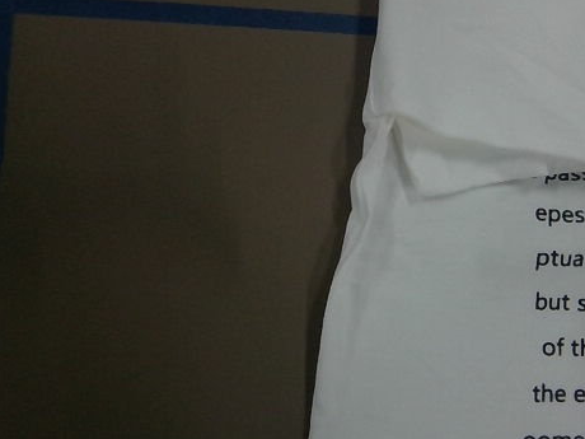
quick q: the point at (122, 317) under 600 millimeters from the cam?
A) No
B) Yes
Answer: B) Yes
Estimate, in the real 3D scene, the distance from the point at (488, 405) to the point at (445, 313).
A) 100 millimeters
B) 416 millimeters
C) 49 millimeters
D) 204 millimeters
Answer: C) 49 millimeters
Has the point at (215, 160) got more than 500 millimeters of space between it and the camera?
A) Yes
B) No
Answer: B) No
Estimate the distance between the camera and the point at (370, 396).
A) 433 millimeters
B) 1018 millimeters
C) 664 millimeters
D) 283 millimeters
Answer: D) 283 millimeters
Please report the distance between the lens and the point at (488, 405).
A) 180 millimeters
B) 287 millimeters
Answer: B) 287 millimeters
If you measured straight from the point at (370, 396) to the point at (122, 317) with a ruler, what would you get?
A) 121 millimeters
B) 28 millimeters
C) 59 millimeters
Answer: A) 121 millimeters
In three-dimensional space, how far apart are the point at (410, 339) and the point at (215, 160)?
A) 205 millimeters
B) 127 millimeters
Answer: B) 127 millimeters
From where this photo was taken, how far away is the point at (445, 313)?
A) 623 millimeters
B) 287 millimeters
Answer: B) 287 millimeters
